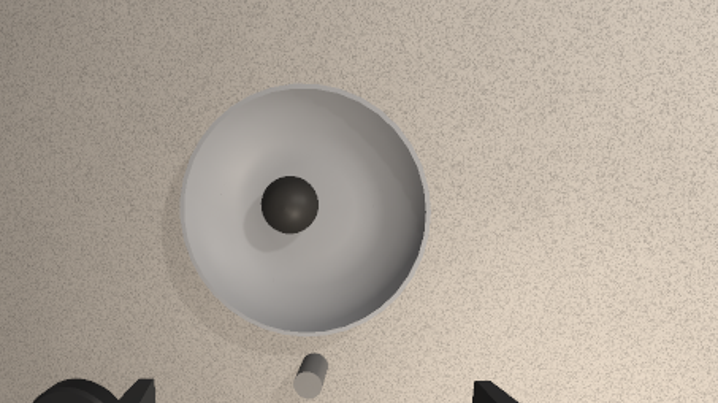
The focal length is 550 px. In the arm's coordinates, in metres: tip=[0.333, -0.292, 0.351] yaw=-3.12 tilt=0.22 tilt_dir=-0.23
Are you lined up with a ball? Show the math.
Ball: pixel (289, 205)
Going straight down, the gripper lands at: (367, 228)
Offset right in the picture ≈ -0.050 m
Offset up in the picture ≈ 0.019 m
Picture right, in the arm's axes = (cos(yaw), sin(yaw)) = (cos(-3.12), sin(-3.12)) = (-1.000, -0.022)
Picture up, in the arm's axes = (-sin(yaw), cos(yaw)) = (0.022, -1.000)
Move = offset right × picture right + offset up × picture up = -0.050 × (-1.000, -0.022) + 0.019 × (0.022, -1.000) = (0.050, -0.018) m
Target = tip + move = (0.333, -0.292) + (0.050, -0.018) = (0.383, -0.310) m
Distance to move = √(0.050² + (-0.018)²) = 0.053 m
Lined up (within 0.02 m)? 0.053 ≥ 0.02, so no
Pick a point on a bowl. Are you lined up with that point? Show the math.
Bowl: pixel (347, 229)
Going straight down, the gripper lands at: (367, 228)
Offset right in the picture ≈ -0.014 m
Offset up in the picture ≈ -0.001 m
Picture right, in the arm's axes = (cos(yaw), sin(yaw)) = (cos(-3.12), sin(-3.12)) = (-1.000, -0.022)
Picture up, in the arm's axes = (-sin(yaw), cos(yaw)) = (0.022, -1.000)
Move = offset right × picture right + offset up × picture up = -0.014 × (-1.000, -0.022) + (-0.001) × (0.022, -1.000) = (0.014, 0.001) m
Target = tip + move = (0.333, -0.292) + (0.014, 0.001) = (0.347, -0.291) m
Distance to move = √(0.014² + 0.001²) = 0.014 m
Lined up (within 0.02 m)? 0.014 < 0.02, so yes
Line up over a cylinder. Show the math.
Cylinder: pixel (311, 376)
Going straight down, the gripper lands at: (367, 228)
Offset right in the picture ≈ -0.033 m
Offset up in the picture ≈ -0.102 m
Picture right, in the arm's axes = (cos(yaw), sin(yaw)) = (cos(-3.12), sin(-3.12)) = (-1.000, -0.022)
Picture up, in the arm's axes = (-sin(yaw), cos(yaw)) = (0.022, -1.000)
Move = offset right × picture right + offset up × picture up = -0.033 × (-1.000, -0.022) + (-0.102) × (0.022, -1.000) = (0.031, 0.103) m
Target = tip + move = (0.333, -0.292) + (0.031, 0.103) = (0.364, -0.189) m
Distance to move = √(0.031² + 0.103²) = 0.108 m
Lined up already (within 0.02 m)? 0.108 ≥ 0.02, so no
